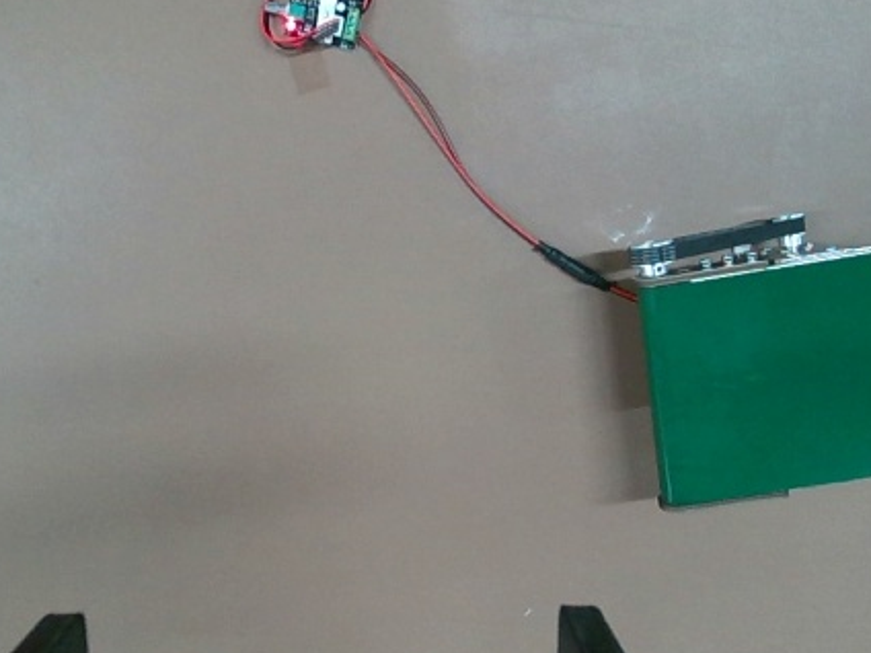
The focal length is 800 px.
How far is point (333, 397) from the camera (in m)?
0.591
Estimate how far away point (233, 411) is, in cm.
59.5
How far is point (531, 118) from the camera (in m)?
0.550
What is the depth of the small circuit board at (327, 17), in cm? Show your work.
Physical span: about 4.8 cm
Edges: (287, 8), (357, 24)
Span in pixels = sqrt((357 - 287)^2 + (24 - 8)^2) = 72 px
Distance = focal length * physical span / span in pixels = 800 * 4.8 / 72 = 53.3 cm
